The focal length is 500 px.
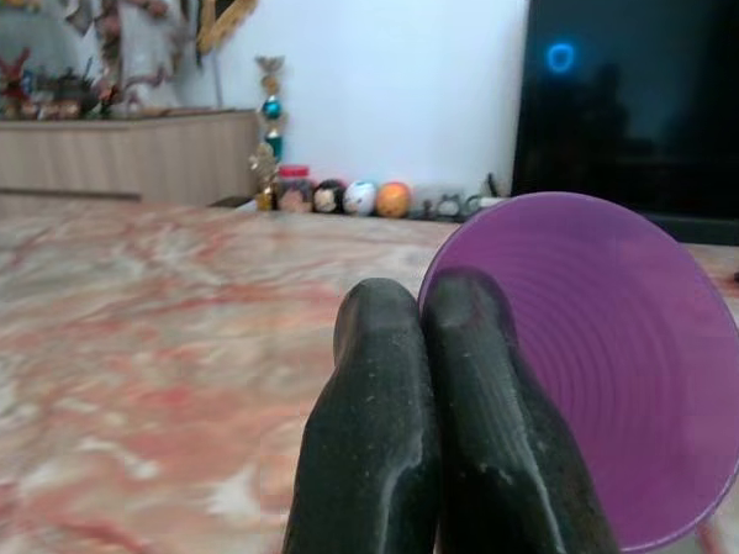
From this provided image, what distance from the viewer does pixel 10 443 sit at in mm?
352

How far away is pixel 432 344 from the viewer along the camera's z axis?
0.080m

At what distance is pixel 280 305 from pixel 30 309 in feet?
0.905

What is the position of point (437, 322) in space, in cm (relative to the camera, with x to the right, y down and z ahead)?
(1.1, 0.8, 8.4)

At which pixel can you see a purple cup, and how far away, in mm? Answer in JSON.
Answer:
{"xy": [607, 364], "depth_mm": 125}

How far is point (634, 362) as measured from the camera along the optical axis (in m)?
0.121

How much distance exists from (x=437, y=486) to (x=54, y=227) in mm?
1018

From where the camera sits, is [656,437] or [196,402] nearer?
[656,437]

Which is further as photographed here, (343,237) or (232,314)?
(343,237)

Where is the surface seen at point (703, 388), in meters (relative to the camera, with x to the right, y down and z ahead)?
(0.071, 0.024, 0.105)

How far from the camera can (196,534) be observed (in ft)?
0.915

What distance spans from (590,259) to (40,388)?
0.446 metres

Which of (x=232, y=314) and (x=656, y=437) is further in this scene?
(x=232, y=314)

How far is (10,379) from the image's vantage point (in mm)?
426

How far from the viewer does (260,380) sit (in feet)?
1.382

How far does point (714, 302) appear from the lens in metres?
0.103

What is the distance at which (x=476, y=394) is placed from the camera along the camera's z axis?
64 mm

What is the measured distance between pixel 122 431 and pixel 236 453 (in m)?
0.091
